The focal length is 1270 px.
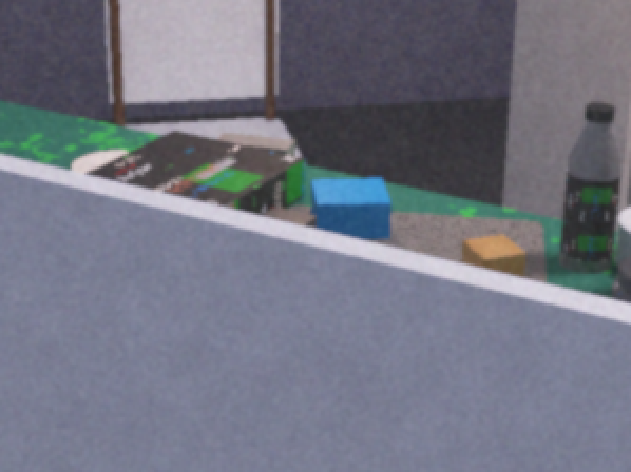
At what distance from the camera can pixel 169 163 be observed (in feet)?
4.90

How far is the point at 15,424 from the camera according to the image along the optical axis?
87.5 centimetres

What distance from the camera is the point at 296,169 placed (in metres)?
1.50

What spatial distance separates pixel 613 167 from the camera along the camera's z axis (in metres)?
1.31

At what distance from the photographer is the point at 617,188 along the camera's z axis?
4.340 feet

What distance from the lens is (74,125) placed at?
5.797 feet

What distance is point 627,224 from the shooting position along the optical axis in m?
1.35

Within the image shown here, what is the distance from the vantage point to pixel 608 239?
4.402 feet

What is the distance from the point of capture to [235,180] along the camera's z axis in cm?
144.7
